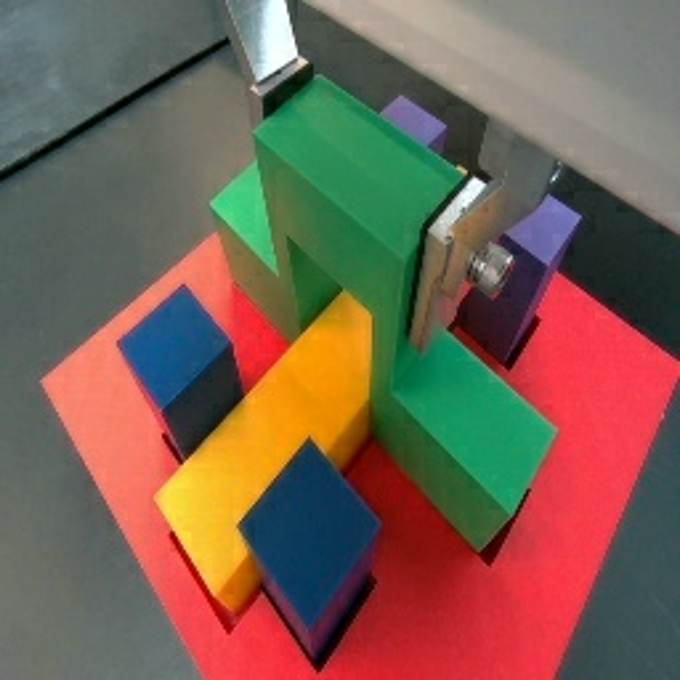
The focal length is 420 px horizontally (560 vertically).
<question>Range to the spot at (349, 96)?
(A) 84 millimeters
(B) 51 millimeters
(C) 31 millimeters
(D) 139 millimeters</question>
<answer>D</answer>
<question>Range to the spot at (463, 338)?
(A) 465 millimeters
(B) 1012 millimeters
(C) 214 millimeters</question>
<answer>C</answer>
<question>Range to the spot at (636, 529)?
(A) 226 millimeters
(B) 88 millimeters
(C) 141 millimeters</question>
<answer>A</answer>
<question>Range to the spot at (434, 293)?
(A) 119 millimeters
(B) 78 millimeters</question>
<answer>A</answer>
